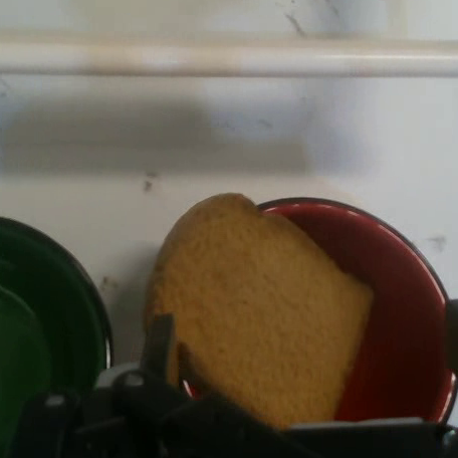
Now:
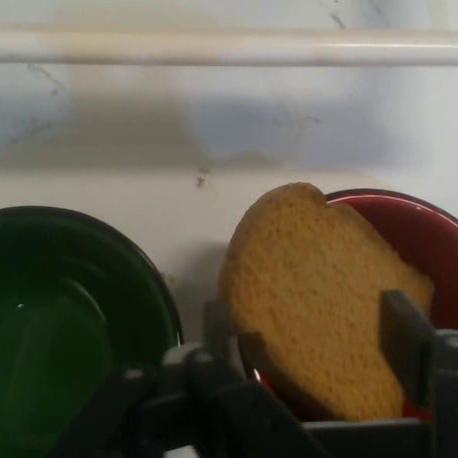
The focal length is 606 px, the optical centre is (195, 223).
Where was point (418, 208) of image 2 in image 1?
[353, 217]
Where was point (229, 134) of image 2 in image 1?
[179, 137]
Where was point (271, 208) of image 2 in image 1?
[200, 219]
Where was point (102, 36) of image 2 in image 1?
[27, 46]
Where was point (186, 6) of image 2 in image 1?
[140, 7]
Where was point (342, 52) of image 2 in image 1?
[272, 63]
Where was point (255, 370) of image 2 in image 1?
[185, 381]
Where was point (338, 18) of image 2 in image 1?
[295, 20]
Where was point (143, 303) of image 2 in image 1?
[76, 312]
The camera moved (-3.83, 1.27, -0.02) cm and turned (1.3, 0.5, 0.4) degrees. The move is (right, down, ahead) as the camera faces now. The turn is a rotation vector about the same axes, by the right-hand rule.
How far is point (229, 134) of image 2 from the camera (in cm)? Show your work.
Same point in image 1: (179, 137)
Lens distortion: small
With the camera's turn undone = (179, 137) rotated by (-1.3, -0.5, -0.4) degrees = (173, 151)
Disparity in x = 173 - 229 = -56 px
Pixels from centre = 173 - 195 = -22 px
Depth = (focal length * move right - pixels from centre * move ahead) / disparity = (606 * (-3.83) - (-22) * (-0.02)) / (-56) = (-2320.98 - 0.44) / (-56) = -2321.42 / (-56) = 41.5 cm
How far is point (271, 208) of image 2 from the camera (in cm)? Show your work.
Same point in image 1: (200, 219)
Lens distortion: small
With the camera's turn undone = (200, 219) rotated by (-1.3, -0.5, -0.4) degrees = (195, 233)
Disparity in x = 195 - 271 = -76 px
Pixels from centre = 195 - 195 = 0 px
Depth = (focal length * move right - pixels from centre * move ahead) / disparity = (606 * (-3.83) - 0 * (-0.02)) / (-76) = (-2320.98 - 0) / (-76) = -2320.98 / (-76) = 30.5 cm
